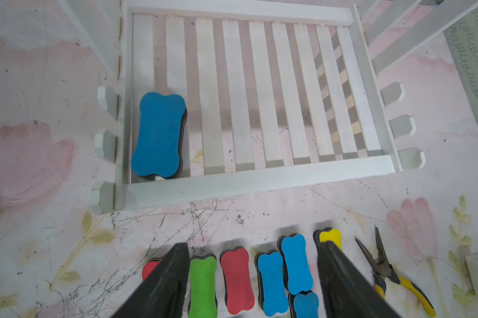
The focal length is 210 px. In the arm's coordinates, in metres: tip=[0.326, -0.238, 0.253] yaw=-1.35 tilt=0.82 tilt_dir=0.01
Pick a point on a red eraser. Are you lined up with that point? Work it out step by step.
Red eraser: at (240, 299)
Going straight down, the gripper lands at: (219, 224)
Offset right in the image ≈ 0.031 m
Offset up in the image ≈ -0.087 m
Image right, in the arm's axes = (cos(yaw), sin(yaw)) = (cos(-1.35), sin(-1.35)) = (0.219, -0.976)
Image up, in the arm's axes = (-sin(yaw), cos(yaw)) = (0.976, 0.219)
Move = offset right · image right + offset up · image up = 0.031 · (0.219, -0.976) + (-0.087) · (0.976, 0.219) = (-0.078, -0.049) m
Target = tip + move = (0.326, -0.238) + (-0.078, -0.049) = (0.248, -0.287) m
Length of the move = √((-0.078)² + (-0.049)²) = 0.092 m
Lined up (within 0.02 m)? 0.092 ≥ 0.02, so no
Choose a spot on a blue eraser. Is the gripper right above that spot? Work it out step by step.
Blue eraser: at (156, 159)
Going straight down, the gripper lands at: (219, 224)
Offset right in the image ≈ -0.064 m
Offset up in the image ≈ 0.055 m
Image right, in the arm's axes = (cos(yaw), sin(yaw)) = (cos(-1.35), sin(-1.35)) = (0.219, -0.976)
Image up, in the arm's axes = (-sin(yaw), cos(yaw)) = (0.976, 0.219)
Move = offset right · image right + offset up · image up = -0.064 · (0.219, -0.976) + 0.055 · (0.976, 0.219) = (0.040, 0.075) m
Target = tip + move = (0.326, -0.238) + (0.040, 0.075) = (0.366, -0.163) m
Length of the move = √(0.040² + 0.075²) = 0.085 m
Lined up (within 0.02 m)? 0.085 ≥ 0.02, so no
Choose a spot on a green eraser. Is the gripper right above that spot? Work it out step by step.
Green eraser: at (202, 270)
Going straight down, the gripper lands at: (219, 224)
Offset right in the image ≈ -0.021 m
Offset up in the image ≈ -0.052 m
Image right, in the arm's axes = (cos(yaw), sin(yaw)) = (cos(-1.35), sin(-1.35)) = (0.219, -0.976)
Image up, in the arm's axes = (-sin(yaw), cos(yaw)) = (0.976, 0.219)
Move = offset right · image right + offset up · image up = -0.021 · (0.219, -0.976) + (-0.052) · (0.976, 0.219) = (-0.055, 0.009) m
Target = tip + move = (0.326, -0.238) + (-0.055, 0.009) = (0.271, -0.229) m
Length of the move = √((-0.055)² + 0.009²) = 0.056 m
Lined up (within 0.02 m)? 0.056 ≥ 0.02, so no
